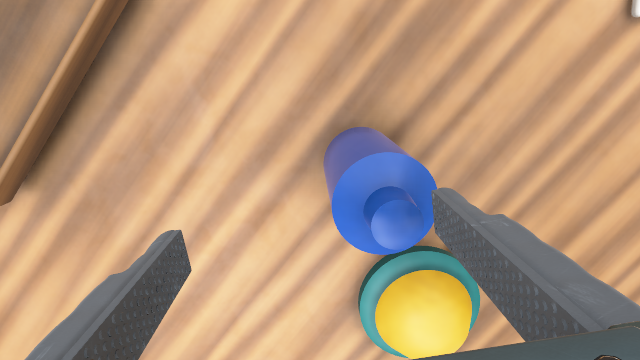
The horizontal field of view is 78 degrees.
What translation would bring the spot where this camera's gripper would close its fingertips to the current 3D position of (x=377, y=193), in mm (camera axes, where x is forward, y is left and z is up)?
(32, -40, 18)

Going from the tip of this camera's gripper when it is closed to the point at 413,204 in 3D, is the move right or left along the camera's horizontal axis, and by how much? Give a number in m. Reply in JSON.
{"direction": "right", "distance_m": 0.057}

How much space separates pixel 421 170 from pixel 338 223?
0.206ft

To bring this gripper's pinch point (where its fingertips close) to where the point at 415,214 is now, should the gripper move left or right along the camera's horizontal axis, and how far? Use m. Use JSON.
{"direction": "right", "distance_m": 0.059}

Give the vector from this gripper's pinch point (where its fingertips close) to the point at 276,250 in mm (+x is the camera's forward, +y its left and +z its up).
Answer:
(192, 38, -44)

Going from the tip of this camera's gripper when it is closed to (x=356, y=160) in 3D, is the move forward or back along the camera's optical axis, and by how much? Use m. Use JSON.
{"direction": "forward", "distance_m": 0.046}

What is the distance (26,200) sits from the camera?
0.38 m

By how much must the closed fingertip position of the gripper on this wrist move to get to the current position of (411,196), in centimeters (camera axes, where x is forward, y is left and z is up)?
(3.9, -6.2, 1.6)

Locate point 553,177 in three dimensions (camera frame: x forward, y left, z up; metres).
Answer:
(0.389, -0.229, 0.002)

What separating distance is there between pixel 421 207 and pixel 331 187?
0.200 ft

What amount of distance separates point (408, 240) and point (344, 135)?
0.481 ft

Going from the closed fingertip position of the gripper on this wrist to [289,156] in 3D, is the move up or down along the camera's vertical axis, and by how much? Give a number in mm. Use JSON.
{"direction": "up", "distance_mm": 49}

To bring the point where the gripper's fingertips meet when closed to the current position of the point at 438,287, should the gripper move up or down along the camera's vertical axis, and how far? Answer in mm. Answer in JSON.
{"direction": "down", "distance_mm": 73}

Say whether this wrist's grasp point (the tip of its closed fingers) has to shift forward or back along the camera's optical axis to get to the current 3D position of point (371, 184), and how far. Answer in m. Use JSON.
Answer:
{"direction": "forward", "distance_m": 0.038}

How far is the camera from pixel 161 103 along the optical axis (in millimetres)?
358

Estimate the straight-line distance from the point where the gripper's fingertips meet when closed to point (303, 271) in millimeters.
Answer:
210

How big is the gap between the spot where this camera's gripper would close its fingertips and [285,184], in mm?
178

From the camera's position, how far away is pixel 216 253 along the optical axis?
39.7 cm

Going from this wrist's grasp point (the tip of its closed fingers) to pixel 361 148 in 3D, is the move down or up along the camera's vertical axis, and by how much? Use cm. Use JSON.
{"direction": "up", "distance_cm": 4.8}

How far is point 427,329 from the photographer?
360mm
